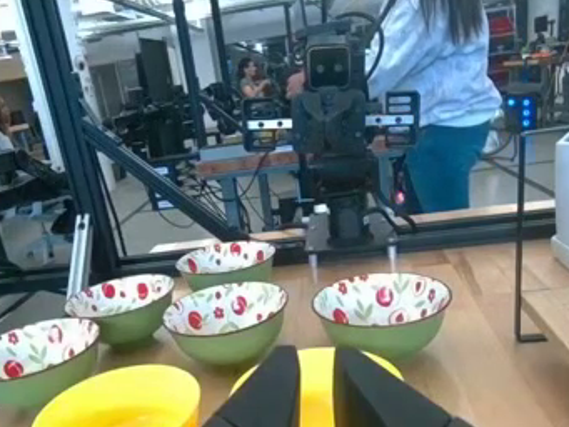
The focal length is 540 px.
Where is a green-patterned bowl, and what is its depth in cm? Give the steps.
Location: (229, 316)
Endpoints: (164, 323), (281, 323)
Span in the image = 281 − 164 = 117 px
Actual span ≈ 10.4 cm
Distance = focal length × actual span / span in the image = 540 × 10.4 / 117 = 48.0 cm
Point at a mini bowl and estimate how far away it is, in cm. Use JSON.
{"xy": [247, 267], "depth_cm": 54.6}
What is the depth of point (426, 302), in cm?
45.4
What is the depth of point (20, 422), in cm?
43.2
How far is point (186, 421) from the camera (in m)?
0.34
